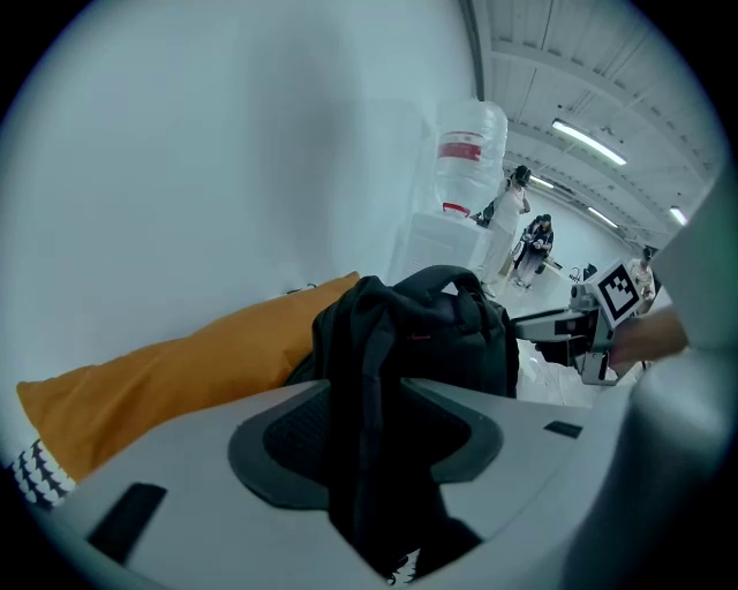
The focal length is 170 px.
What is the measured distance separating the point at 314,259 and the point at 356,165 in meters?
0.28

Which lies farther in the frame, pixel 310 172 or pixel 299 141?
pixel 310 172

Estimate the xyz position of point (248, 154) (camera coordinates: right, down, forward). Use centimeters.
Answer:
(-18.0, -21.8, 19.5)

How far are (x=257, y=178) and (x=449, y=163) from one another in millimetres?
644

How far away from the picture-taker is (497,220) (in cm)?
160.0

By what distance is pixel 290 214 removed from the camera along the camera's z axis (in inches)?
12.33

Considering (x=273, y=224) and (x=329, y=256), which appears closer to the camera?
(x=273, y=224)

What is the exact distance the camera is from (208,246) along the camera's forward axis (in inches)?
8.20

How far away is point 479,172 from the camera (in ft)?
1.58

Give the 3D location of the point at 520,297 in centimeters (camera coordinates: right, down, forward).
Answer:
(261.6, 2.9, 238.9)

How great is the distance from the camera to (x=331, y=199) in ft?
1.26

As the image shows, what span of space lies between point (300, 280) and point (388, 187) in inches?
17.72

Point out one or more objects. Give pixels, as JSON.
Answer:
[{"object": "black shoulder strap", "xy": [375, 461]}]

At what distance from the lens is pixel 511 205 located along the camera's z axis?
1.46m

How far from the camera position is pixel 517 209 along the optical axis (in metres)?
1.45

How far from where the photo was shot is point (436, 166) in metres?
0.57

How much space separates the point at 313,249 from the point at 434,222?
1.569ft

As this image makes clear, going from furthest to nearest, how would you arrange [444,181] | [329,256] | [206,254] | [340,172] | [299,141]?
[444,181]
[329,256]
[340,172]
[299,141]
[206,254]
